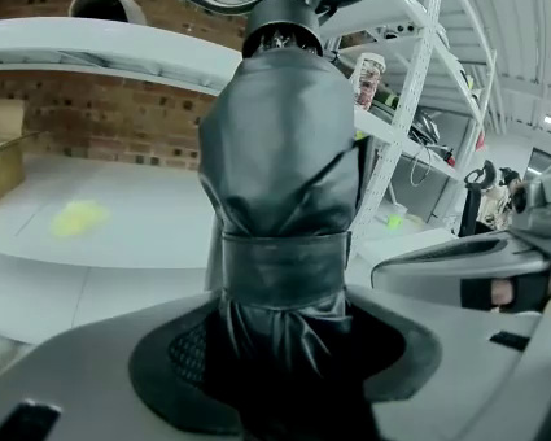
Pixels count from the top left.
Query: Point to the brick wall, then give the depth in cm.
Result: <109, 132>, 68 centimetres
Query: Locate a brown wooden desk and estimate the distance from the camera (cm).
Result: No brown wooden desk in this image
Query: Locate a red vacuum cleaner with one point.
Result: Can't see any red vacuum cleaner
